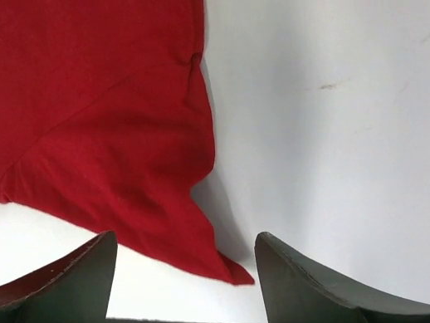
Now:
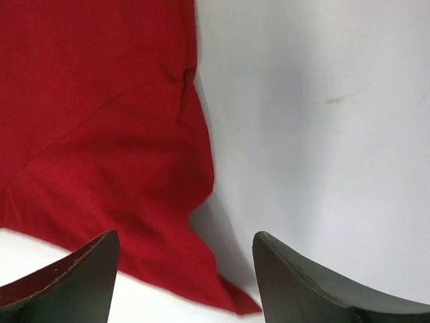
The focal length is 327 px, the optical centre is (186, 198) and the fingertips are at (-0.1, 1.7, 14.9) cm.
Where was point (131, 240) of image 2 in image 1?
[135, 214]
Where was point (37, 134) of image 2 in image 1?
[50, 111]
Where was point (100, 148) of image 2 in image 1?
[110, 125]
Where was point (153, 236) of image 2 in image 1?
[156, 211]
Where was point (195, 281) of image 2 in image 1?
[194, 253]
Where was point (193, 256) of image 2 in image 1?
[192, 229]
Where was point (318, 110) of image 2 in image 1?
[312, 94]
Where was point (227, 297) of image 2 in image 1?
[223, 268]
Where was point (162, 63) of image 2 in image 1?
[171, 47]
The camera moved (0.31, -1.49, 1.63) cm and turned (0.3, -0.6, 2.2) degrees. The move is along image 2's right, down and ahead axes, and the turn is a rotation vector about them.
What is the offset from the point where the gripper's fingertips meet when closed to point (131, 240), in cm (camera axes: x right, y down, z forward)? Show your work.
Match in image 1: (135, 214)
Lens distortion: small
Without the rotation = (135, 214) rotated by (-0.3, 0.6, -2.2) degrees = (139, 218)
Shift in y = 218 - 240 = -22 px
Pixels from centre = 218 - 198 = 20 px
Depth = (focal length · move down - pixels from centre · move ahead) / shift = (327 · (-1.49) - 20 · 1.63) / (-22) = (-487.23 - 32.6) / (-22) = -519.83 / (-22) = 23.6 cm
Right of the camera = (x - centre x) · depth / focal length = (131 - 186) · 23.6 / 327 = -4.0 cm
Down from the camera = (y - centre y) · depth / focal length = (240 - 198) · 23.6 / 327 = 3.0 cm
From the fingertips = (right, down, depth) - fingertips = (-4.0, 3.0, 23.6) - (-0.1, 1.7, 14.9) = (-3.9, 1.3, 8.7) cm
Between the fingers? no
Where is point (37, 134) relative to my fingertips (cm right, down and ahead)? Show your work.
Match in image 1: (50, 111)
Lens distortion: small
Without the rotation = (50, 111) rotated by (-0.3, 0.6, -2.2) degrees = (51, 118)
Shift in y = 118 - 134 = -16 px
Pixels from centre = 118 - 198 = -80 px
Depth = (focal length · move down - pixels from centre · move ahead) / shift = (327 · (-1.49) - (-80) · 1.63) / (-16) = (-487.23 - (-130.4)) / (-16) = -356.83 / (-16) = 22.3 cm
Right of the camera = (x - centre x) · depth / focal length = (37 - 186) · 22.3 / 327 = -10.2 cm
Down from the camera = (y - centre y) · depth / focal length = (134 - 198) · 22.3 / 327 = -4.4 cm
From the fingertips = (right, down, depth) - fingertips = (-10.2, -4.4, 22.3) - (-0.1, 1.7, 14.9) = (-10.1, -6.1, 7.4) cm
Between the fingers? no
